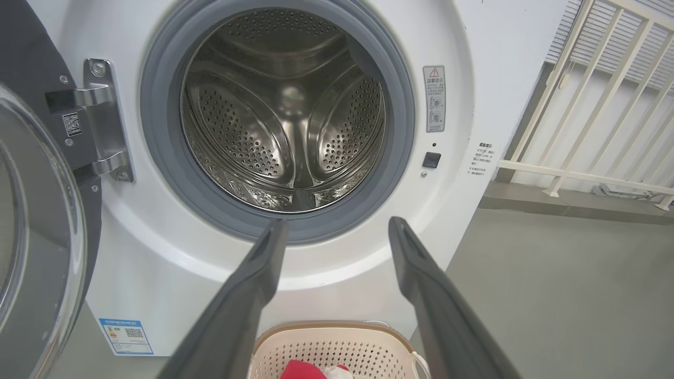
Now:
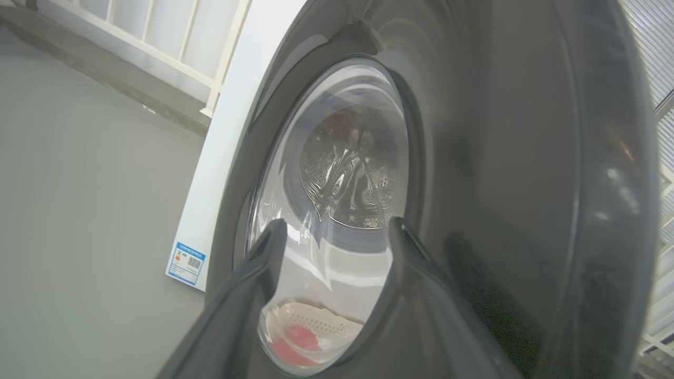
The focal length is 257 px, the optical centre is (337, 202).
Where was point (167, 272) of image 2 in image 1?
[116, 353]
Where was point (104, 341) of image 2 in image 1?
out of view
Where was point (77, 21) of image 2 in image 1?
out of view
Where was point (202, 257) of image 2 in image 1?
[137, 323]
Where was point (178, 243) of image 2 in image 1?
[101, 320]
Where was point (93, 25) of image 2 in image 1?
out of view
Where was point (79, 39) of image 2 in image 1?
out of view
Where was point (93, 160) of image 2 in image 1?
out of view
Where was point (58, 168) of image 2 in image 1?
out of view
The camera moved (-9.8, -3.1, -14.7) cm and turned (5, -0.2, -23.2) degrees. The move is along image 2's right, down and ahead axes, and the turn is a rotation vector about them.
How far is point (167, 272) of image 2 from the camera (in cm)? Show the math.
Match in image 1: (116, 353)
Lens distortion: too large to triangulate
Estimated depth ≈ 57.1 cm
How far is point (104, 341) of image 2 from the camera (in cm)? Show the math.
Match in image 1: out of view, so can't triangulate
Estimated depth ≈ 42.1 cm
